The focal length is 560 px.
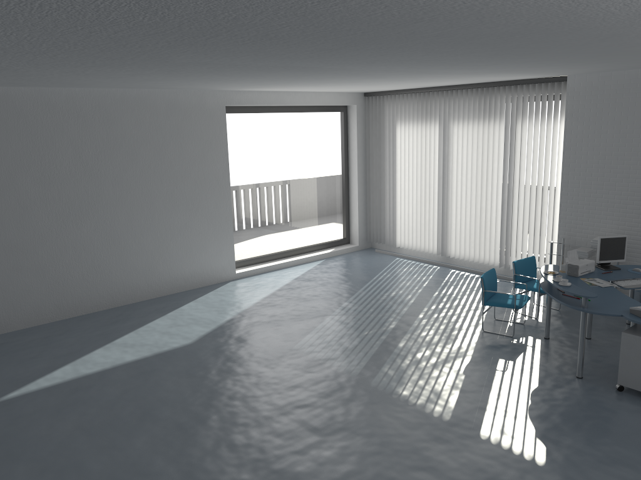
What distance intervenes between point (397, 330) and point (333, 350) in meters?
1.01

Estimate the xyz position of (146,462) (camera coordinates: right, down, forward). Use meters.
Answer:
(-1.41, 1.79, 4.48)

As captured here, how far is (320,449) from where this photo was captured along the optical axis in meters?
4.58

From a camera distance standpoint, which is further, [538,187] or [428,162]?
[428,162]

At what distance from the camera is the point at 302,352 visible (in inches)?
256

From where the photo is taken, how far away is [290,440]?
15.5ft

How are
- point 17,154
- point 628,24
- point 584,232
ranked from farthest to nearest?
point 584,232
point 17,154
point 628,24

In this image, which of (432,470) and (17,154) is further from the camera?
(17,154)

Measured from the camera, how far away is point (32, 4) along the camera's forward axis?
251 centimetres

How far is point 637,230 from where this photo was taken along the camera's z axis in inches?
298

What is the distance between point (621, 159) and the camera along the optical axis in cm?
758

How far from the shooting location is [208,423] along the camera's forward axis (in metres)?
5.03

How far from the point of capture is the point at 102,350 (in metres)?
6.75

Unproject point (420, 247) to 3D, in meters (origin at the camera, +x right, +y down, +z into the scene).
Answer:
(1.90, 0.14, 10.59)

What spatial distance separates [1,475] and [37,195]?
13.7 feet

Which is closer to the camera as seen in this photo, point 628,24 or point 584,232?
point 628,24

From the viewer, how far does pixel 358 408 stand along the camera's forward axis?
521 centimetres

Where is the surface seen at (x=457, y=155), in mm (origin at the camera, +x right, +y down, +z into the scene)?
(2386, -1473, 9639)

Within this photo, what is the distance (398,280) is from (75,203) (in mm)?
5131

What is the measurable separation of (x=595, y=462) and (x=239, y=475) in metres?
2.76

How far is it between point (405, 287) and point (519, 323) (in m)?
2.11

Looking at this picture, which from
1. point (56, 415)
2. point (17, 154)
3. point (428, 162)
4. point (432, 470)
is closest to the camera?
point (432, 470)

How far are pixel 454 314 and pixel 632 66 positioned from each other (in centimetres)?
381
